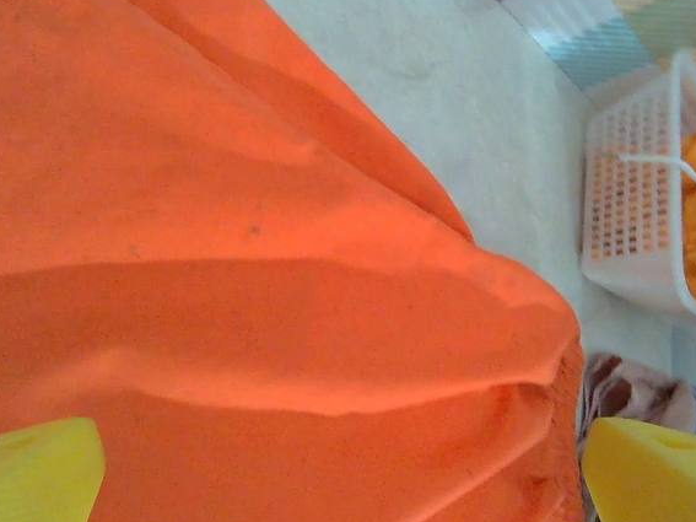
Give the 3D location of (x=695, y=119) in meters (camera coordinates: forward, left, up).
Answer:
(0.569, -0.409, 0.166)

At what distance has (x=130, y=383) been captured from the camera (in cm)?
19.8

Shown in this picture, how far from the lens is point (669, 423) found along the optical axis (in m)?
0.54

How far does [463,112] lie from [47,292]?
340 mm

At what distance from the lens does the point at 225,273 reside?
0.23m

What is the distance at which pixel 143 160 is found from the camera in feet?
0.70

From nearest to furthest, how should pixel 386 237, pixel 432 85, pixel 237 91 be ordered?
1. pixel 237 91
2. pixel 386 237
3. pixel 432 85

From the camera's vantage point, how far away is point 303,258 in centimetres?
25.1

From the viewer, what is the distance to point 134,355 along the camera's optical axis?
0.651 ft

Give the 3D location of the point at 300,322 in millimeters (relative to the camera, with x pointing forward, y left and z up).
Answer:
(246, 24, -31)

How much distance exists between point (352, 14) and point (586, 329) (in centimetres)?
40.2

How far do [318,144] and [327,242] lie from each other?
0.171 feet

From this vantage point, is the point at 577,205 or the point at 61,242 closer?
the point at 61,242

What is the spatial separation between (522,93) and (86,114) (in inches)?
16.05

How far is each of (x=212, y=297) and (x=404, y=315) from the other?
0.11 m

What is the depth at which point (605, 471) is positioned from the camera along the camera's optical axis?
88 mm

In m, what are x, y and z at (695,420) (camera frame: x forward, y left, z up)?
(0.556, -0.400, -0.184)

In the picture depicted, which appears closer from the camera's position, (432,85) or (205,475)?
(205,475)

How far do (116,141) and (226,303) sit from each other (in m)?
0.09

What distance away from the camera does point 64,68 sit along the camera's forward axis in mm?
200

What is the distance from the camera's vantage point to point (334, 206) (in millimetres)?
253

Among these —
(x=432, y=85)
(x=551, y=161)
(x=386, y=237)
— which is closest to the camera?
(x=386, y=237)

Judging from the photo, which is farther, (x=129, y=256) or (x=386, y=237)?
(x=386, y=237)
